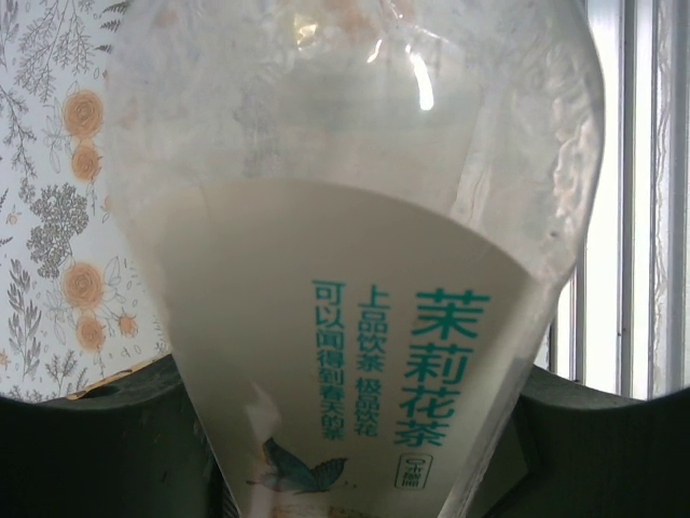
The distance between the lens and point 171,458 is 7.8 centimeters.
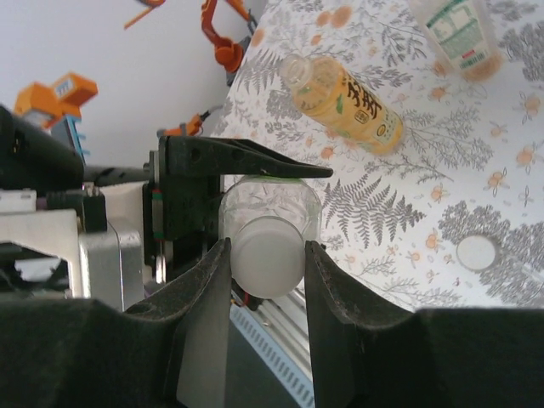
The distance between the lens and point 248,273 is 14.1 centimeters.
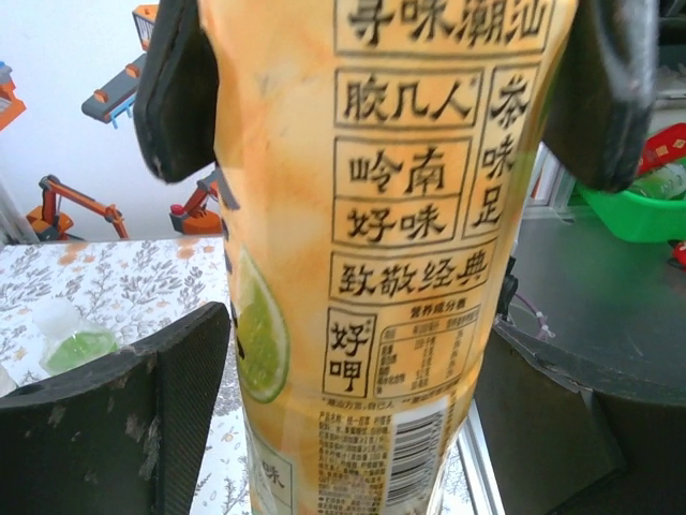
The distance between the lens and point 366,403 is 8.1 centimeters.
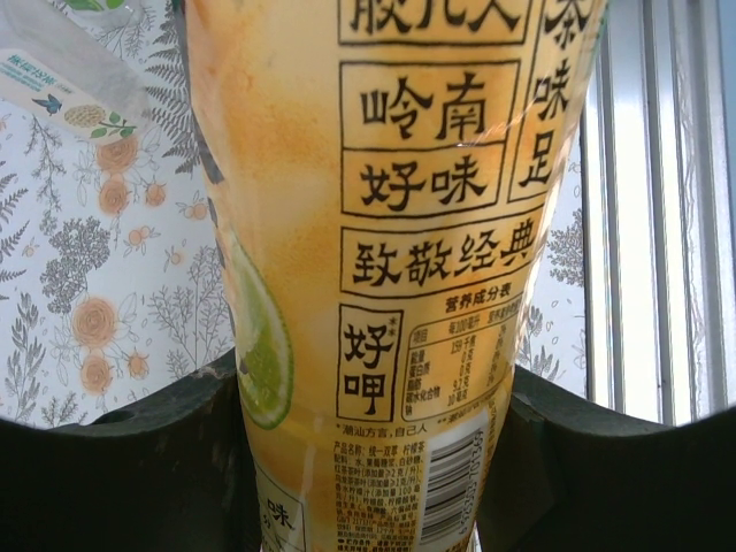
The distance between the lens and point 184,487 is 6.9 centimeters.
